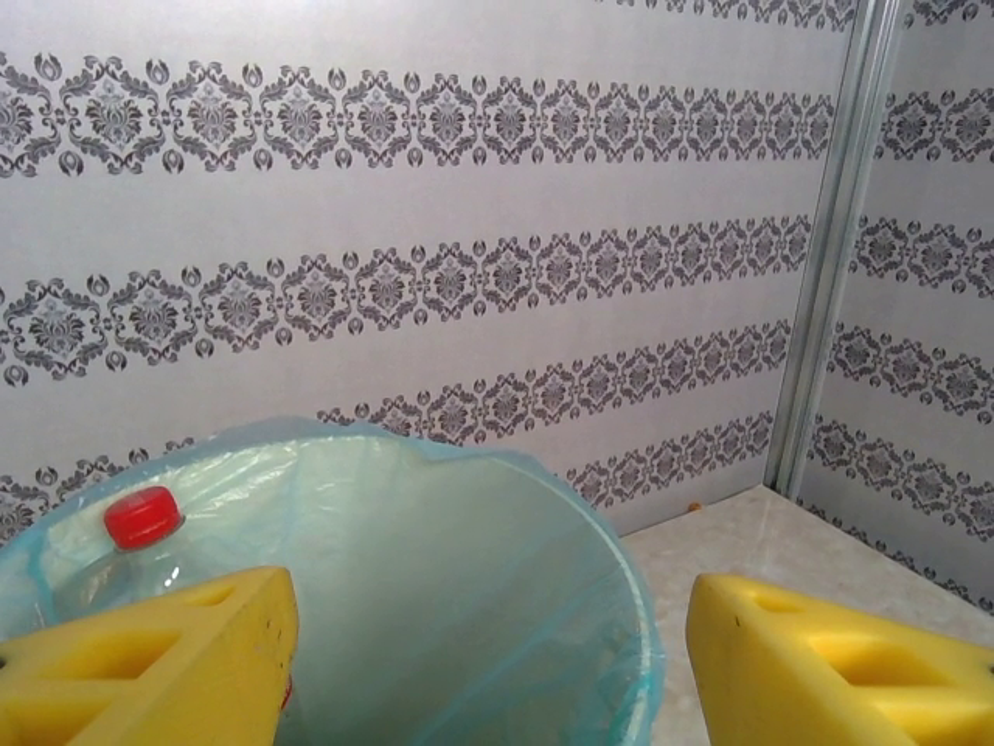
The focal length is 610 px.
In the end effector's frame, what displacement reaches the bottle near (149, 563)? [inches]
left 6.6; down 5.5; forward 6.2
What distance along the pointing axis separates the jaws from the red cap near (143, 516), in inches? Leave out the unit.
6.1
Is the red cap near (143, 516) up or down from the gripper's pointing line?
down
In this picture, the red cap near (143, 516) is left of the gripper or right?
left
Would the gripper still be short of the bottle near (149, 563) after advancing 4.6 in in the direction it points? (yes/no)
yes
